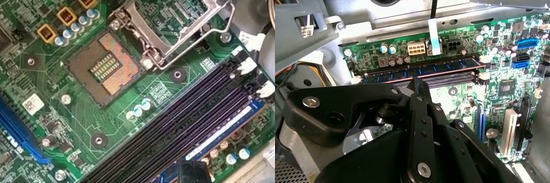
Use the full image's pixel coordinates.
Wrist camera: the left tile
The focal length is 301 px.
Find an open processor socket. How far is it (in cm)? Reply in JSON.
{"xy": [111, 67], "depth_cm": 21.5}
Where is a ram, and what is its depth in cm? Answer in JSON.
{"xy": [232, 127], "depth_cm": 18.4}
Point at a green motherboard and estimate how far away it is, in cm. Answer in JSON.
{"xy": [19, 43], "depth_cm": 21.4}
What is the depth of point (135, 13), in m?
0.205
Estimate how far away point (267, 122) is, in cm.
21.8
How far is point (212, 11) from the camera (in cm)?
18.9
